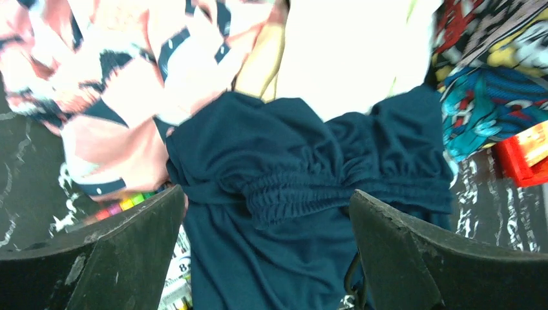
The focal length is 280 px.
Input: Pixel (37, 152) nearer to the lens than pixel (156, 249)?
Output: No.
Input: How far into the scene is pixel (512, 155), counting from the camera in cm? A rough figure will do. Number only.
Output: 51
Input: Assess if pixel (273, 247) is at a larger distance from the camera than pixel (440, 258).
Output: Yes.
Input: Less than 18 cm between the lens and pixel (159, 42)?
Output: No.
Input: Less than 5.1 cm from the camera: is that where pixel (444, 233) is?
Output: No.
